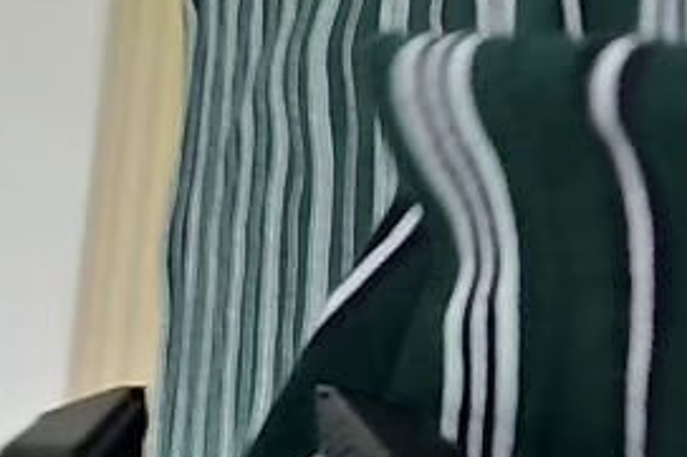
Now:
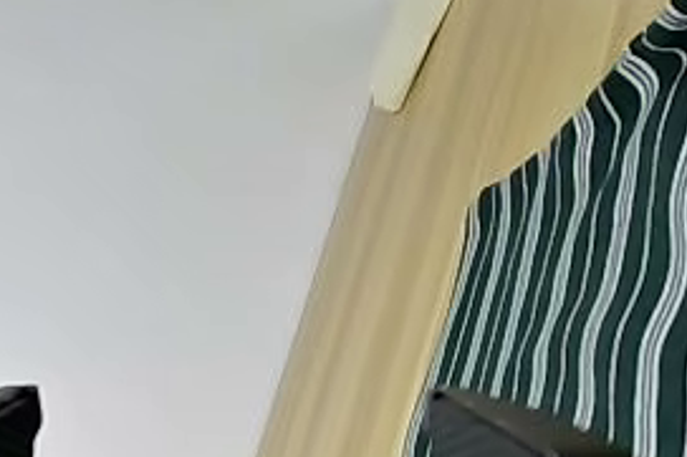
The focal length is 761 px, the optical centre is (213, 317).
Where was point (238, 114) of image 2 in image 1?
out of view
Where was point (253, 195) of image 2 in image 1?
[1, 65]
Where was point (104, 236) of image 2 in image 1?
out of view
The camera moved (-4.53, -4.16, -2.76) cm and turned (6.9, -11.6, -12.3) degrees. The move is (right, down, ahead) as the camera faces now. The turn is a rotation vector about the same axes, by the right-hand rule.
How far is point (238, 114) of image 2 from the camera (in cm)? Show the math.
Match in image 1: out of view, so can't triangulate
Estimated depth ≈ 80.3 cm
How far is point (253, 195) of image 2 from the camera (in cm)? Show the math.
Match in image 1: (1, 65)
Lens distortion: small
Without the rotation = (1, 65) rotated by (-6.9, 11.6, 12.3) degrees = (208, 148)
Disparity in y = 148 − 195 = -47 px
Pixels from centre = 148 − 317 = -169 px
Depth = (focal length × move down − pixels from centre × move ahead) ÷ disparity = (761 × (-4.16) − (-169) × (-2.76)) ÷ (-47) = (-3165.76 − 466.44) ÷ (-47) = -3632.2 ÷ (-47) = 77.3 cm
